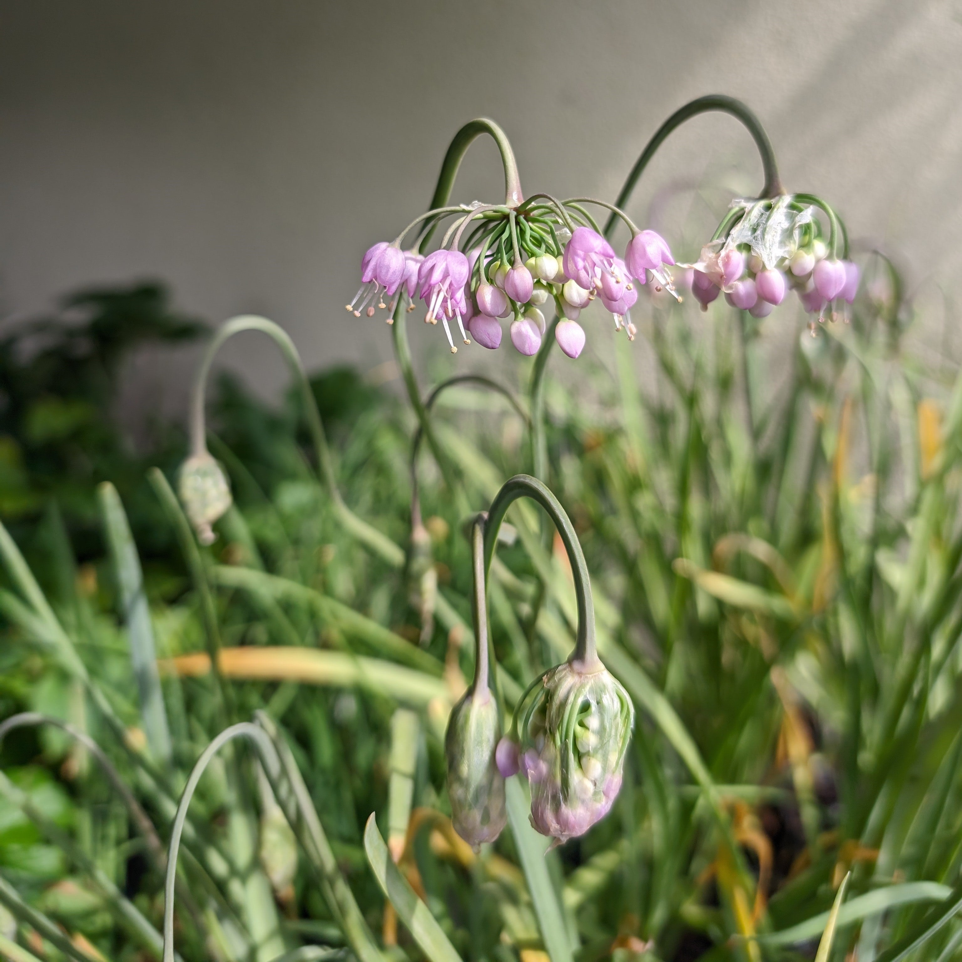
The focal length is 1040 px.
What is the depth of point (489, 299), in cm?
14.1
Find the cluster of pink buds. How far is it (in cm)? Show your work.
Pixel: (515, 272)
Endpoints: (362, 278), (673, 261)
Span in pixels = √((673 - 362)² + (278 - 261)²) = 311 px
Actual span ≈ 4.4 cm
Depth = focal length × actual span / span in pixels = 1040 × 4.4 / 311 = 14.7 cm
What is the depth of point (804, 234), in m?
0.159
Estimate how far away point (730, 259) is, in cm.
15.3
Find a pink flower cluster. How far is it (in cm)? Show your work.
Pixel: (774, 280)
Endpoints: (692, 278), (857, 282)
Span in pixels = √((857 - 692)² + (282 - 278)²) = 165 px
Actual span ≈ 2.5 cm
Depth = focal length × actual span / span in pixels = 1040 × 2.5 / 165 = 15.8 cm
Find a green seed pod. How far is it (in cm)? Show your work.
Pixel: (574, 746)
Endpoints: (561, 842), (578, 663)
Span in pixels = √((578 - 561)² + (842 - 663)²) = 180 px
Actual span ≈ 2.4 cm
Depth = focal length × actual span / span in pixels = 1040 × 2.4 / 180 = 13.9 cm
